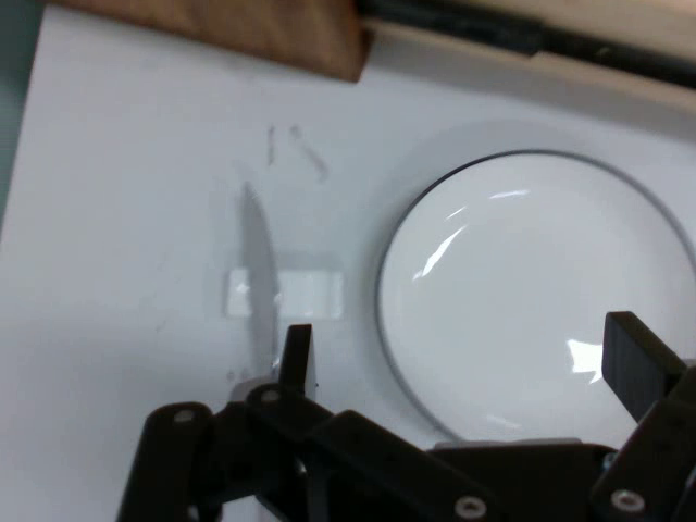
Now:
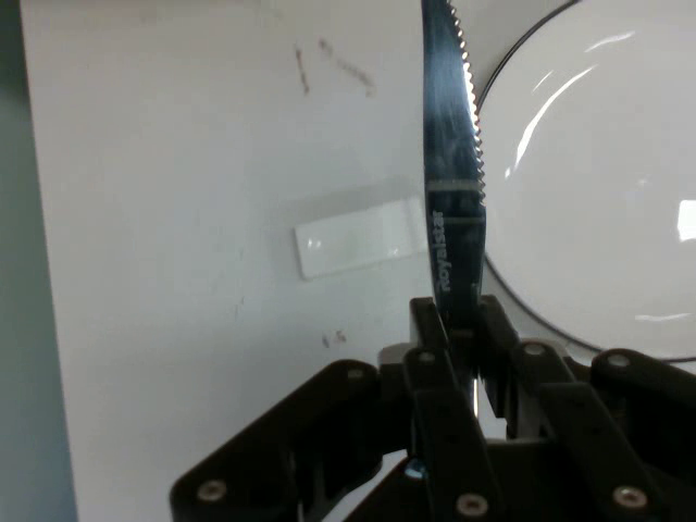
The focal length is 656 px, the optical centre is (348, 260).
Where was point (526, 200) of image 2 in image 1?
[424, 300]
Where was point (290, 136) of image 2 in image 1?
[249, 195]
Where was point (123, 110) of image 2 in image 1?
[112, 133]
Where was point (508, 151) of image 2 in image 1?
[419, 257]
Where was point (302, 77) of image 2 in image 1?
[272, 150]
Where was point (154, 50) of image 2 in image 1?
[155, 92]
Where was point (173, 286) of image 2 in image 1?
[110, 293]
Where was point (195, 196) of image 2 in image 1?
[152, 221]
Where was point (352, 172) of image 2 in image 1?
[292, 238]
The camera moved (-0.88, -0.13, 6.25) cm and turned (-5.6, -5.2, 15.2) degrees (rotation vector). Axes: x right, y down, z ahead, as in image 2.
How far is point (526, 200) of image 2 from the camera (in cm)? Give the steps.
In image 1: (424, 300)
Lens distortion: small
With the camera's turn undone = (424, 300) rotated by (5.6, 5.2, -15.2) degrees = (484, 207)
Disparity in x = 484 - 526 = -42 px
Pixels from centre = 484 - 348 = 136 px
Depth = (focal length × move right - pixels from centre × move ahead) / disparity = (656 × (-0.88) - 136 × 6.25) / (-42) = (-577.28 - 850) / (-42) = -1427.28 / (-42) = 34.0 cm
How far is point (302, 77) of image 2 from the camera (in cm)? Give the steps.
In image 1: (272, 150)
Lens distortion: small
With the camera's turn undone = (272, 150) rotated by (5.6, 5.2, -15.2) degrees = (295, 101)
Disparity in y = 101 - 77 = 24 px
Pixels from centre = 101 - 260 = -159 px
Depth = (focal length × move down - pixels from centre × move ahead) / disparity = (656 × (-0.13) - (-159) × 6.25) / 24 = (-85.28 - (-993.75)) / 24 = 908.47 / 24 = 37.9 cm
